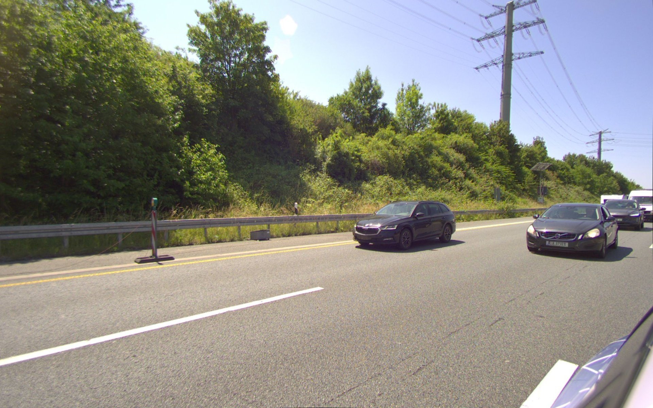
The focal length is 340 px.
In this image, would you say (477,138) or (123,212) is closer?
(123,212)

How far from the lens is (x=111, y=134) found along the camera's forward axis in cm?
1446

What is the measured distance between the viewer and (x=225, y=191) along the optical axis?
1650 centimetres

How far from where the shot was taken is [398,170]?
2930cm

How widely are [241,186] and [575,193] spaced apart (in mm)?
78128

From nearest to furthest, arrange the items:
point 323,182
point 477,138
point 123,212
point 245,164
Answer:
point 123,212 → point 245,164 → point 323,182 → point 477,138

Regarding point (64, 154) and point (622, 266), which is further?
point (64, 154)

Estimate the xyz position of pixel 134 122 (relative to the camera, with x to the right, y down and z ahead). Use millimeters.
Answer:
(-7229, -2871, 13034)

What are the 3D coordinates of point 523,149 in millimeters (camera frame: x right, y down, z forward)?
(35790, -8685, 60109)

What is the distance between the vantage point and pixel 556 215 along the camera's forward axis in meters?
11.3

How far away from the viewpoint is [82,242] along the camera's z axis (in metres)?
9.80

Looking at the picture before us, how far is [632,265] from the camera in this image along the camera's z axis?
785 cm

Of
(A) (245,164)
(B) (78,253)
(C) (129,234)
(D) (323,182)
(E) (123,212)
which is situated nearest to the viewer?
(B) (78,253)

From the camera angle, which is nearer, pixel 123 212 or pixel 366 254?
pixel 366 254

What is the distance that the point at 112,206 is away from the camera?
12.2 m

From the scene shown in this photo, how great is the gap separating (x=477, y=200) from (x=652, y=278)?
2679 centimetres

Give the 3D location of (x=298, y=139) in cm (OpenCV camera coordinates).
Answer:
(-168, -411, 2390)

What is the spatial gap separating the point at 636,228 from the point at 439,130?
3160 cm

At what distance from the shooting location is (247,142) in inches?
855

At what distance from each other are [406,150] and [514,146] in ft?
101

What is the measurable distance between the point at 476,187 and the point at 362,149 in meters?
14.0

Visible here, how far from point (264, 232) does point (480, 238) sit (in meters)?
8.22

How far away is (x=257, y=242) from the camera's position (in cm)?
1142
